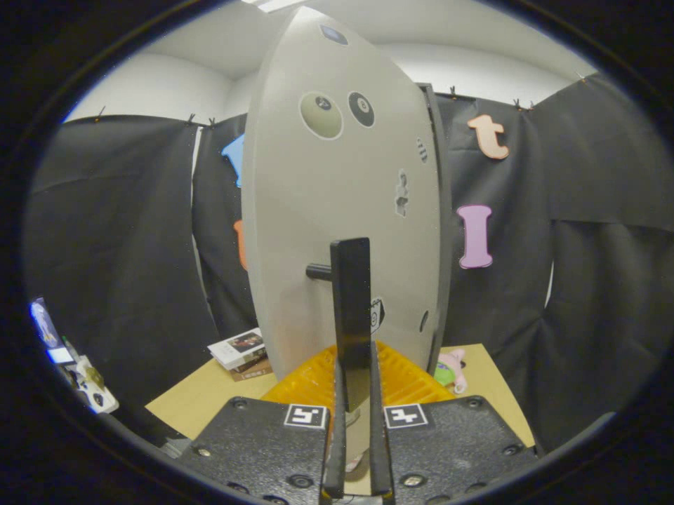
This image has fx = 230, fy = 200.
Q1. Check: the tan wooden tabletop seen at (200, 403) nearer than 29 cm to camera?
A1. No

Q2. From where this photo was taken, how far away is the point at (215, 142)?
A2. 109.9 cm

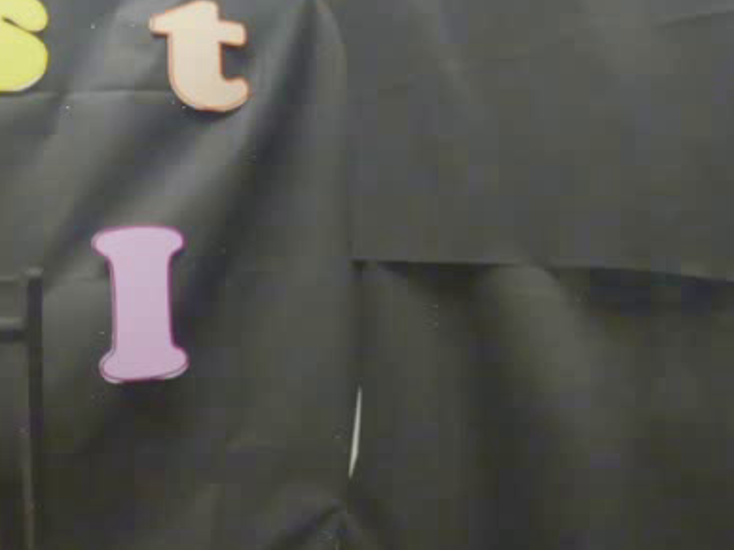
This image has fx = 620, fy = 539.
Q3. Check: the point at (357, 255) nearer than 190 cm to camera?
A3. Yes

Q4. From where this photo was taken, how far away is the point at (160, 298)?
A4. 114.3 cm

